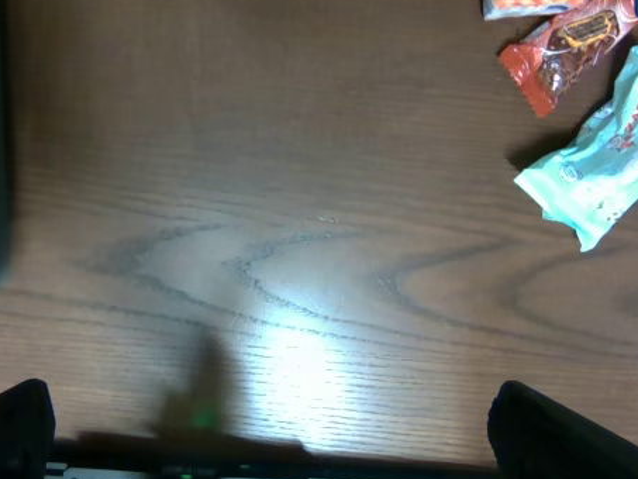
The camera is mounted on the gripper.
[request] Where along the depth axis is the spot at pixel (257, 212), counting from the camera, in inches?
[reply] 13.3 inches
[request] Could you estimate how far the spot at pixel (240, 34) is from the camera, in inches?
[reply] 12.1 inches
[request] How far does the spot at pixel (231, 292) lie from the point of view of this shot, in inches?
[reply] 13.8 inches
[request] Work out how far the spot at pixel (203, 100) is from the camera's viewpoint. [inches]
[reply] 12.5 inches
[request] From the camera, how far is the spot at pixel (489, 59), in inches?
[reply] 12.8 inches
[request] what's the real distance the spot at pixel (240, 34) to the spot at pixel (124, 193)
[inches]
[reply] 5.5 inches
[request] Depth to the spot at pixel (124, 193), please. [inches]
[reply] 12.9 inches
